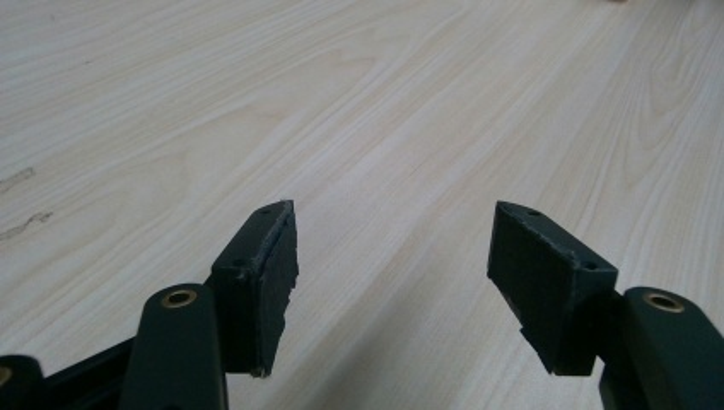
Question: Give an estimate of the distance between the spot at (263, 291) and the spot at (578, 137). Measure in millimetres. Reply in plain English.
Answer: Roughly 219 millimeters.

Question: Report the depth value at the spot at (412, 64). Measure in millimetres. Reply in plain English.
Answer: Roughly 243 millimeters from the viewpoint.

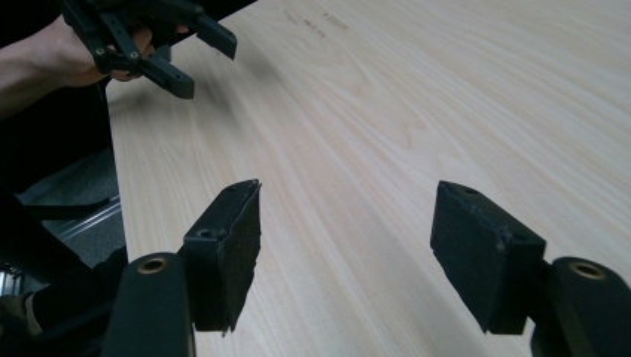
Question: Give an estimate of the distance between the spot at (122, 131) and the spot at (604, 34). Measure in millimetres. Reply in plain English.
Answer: Roughly 468 millimeters.

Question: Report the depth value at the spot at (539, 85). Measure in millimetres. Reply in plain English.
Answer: Roughly 250 millimeters from the viewpoint.

